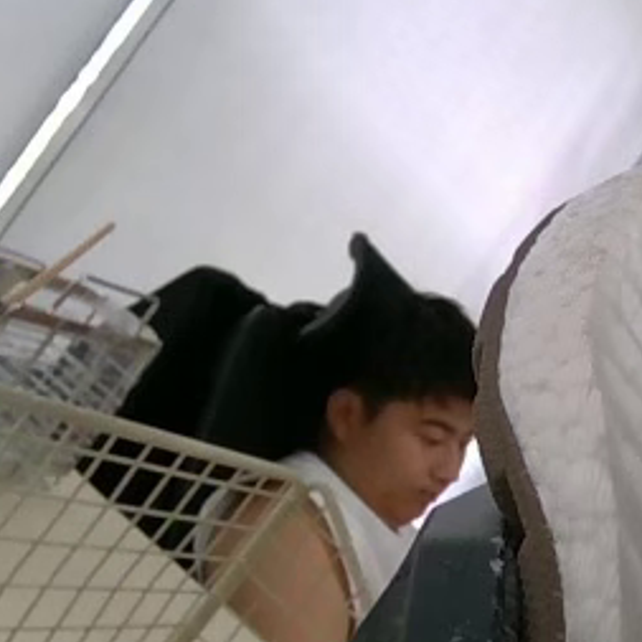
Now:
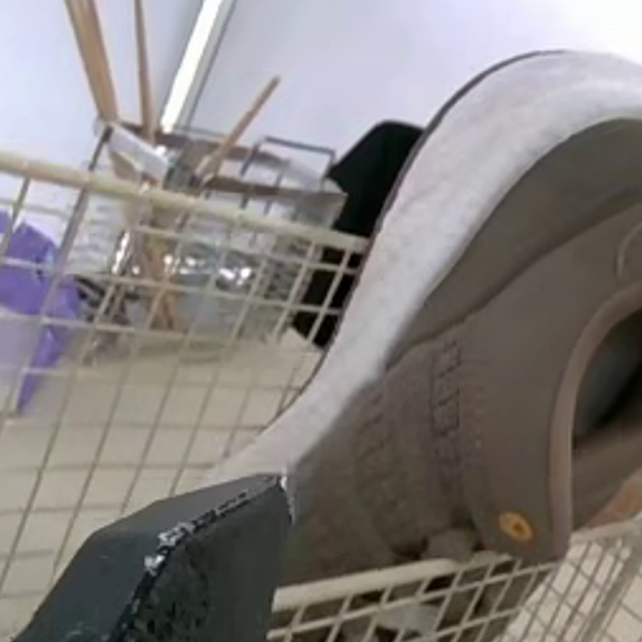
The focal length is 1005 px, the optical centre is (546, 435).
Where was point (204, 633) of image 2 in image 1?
on the gripper
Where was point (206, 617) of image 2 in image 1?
on the gripper
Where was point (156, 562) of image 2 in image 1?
on the gripper
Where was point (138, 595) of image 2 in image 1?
on the gripper
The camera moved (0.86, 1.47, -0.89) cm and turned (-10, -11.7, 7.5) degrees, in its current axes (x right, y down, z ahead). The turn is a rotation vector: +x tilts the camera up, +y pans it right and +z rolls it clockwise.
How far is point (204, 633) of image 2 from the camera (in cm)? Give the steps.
Same point in image 1: it moves with the camera, so can't triangulate
Depth by eye ≈ 7.8 cm
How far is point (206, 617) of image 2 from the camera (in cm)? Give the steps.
Same point in image 1: it moves with the camera, so can't triangulate
Depth by eye ≈ 7.9 cm
